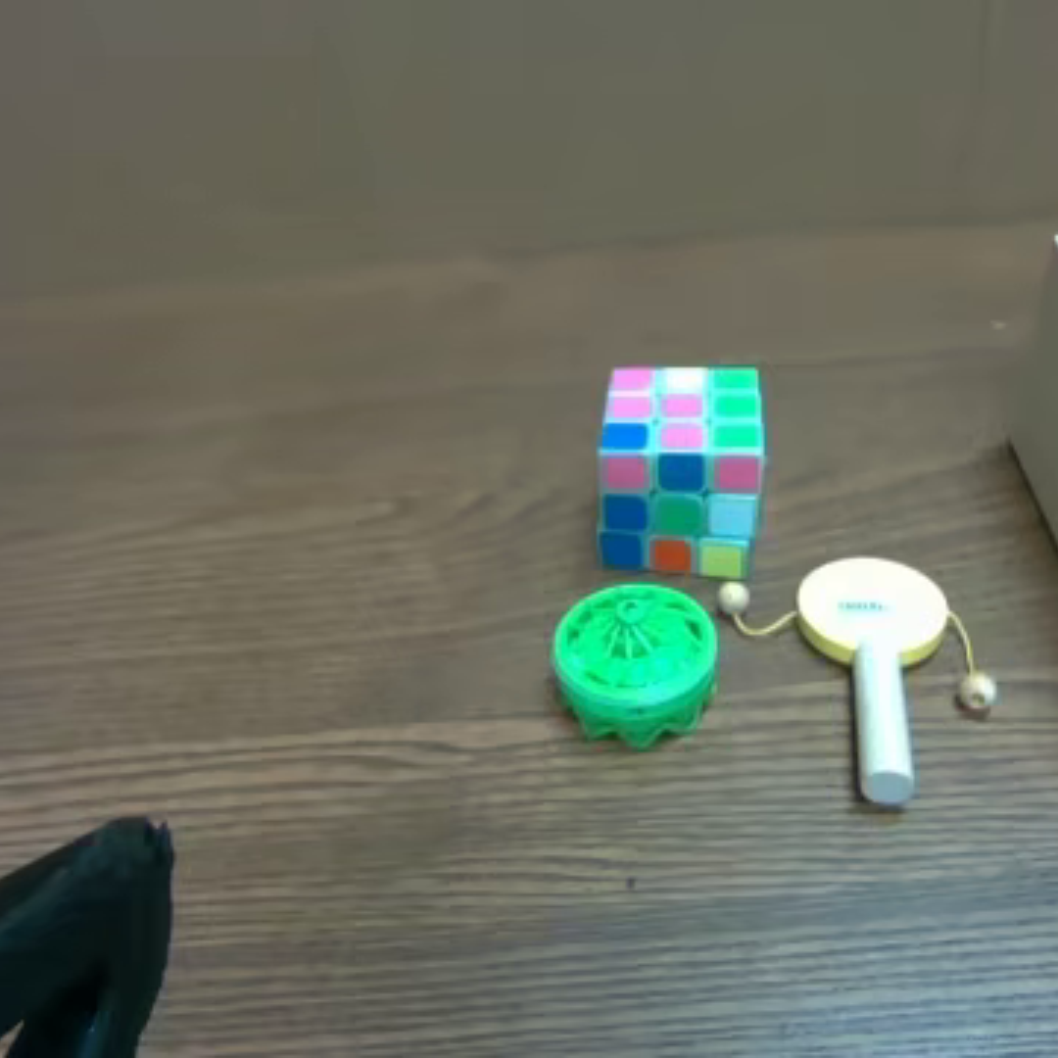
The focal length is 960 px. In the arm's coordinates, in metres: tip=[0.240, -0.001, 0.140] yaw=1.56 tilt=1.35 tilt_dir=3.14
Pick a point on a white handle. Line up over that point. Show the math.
White handle: at (877, 662)
Where the gripper would land: below the picture
Error right in the picture ≈ 0.070 m
Error up in the picture ≈ 0.159 m
Picture right, in the arm's axes = (cos(yaw), sin(yaw)) = (cos(1.56), sin(1.56)) = (0.011, 1.000)
Picture up, in the arm's axes = (-sin(yaw), cos(yaw)) = (-1.000, 0.011)
Move = error right × picture right + error up × picture up = 0.070 × (0.011, 1.000) + 0.159 × (-1.000, 0.011) = (-0.158, 0.072) m
New position = tip + move = (0.240, -0.001) + (-0.158, 0.072) = (0.082, 0.071) m
Distance to move = √((-0.158)² + 0.072²) = 0.174 m
Lined up already (within 0.02 m)? 0.174 ≥ 0.02, so no
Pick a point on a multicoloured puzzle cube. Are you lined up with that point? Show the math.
Multicoloured puzzle cube: at (683, 465)
Where the gripper would land: below the picture
Error right in the picture ≈ 0.011 m
Error up in the picture ≈ 0.215 m
Picture right, in the arm's axes = (cos(yaw), sin(yaw)) = (cos(1.56), sin(1.56)) = (0.011, 1.000)
Picture up, in the arm's axes = (-sin(yaw), cos(yaw)) = (-1.000, 0.011)
Move = error right × picture right + error up × picture up = 0.011 × (0.011, 1.000) + 0.215 × (-1.000, 0.011) = (-0.215, 0.013) m
New position = tip + move = (0.240, -0.001) + (-0.215, 0.013) = (0.025, 0.012) m
Distance to move = √((-0.215)² + 0.013²) = 0.215 m
Lined up (within 0.02 m)? 0.215 ≥ 0.02, so no
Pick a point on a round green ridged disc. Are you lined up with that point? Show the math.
Round green ridged disc: at (636, 662)
Where the gripper would land: below the picture
Error right in the picture ≈ -0.007 m
Error up in the picture ≈ 0.153 m
Picture right, in the arm's axes = (cos(yaw), sin(yaw)) = (cos(1.56), sin(1.56)) = (0.011, 1.000)
Picture up, in the arm's axes = (-sin(yaw), cos(yaw)) = (-1.000, 0.011)
Move = error right × picture right + error up × picture up = -0.007 × (0.011, 1.000) + 0.153 × (-1.000, 0.011) = (-0.153, -0.005) m
New position = tip + move = (0.240, -0.001) + (-0.153, -0.005) = (0.087, -0.006) m
Distance to move = √((-0.153)² + (-0.005)²) = 0.153 m
Lined up (within 0.02 m)? 0.153 ≥ 0.02, so no
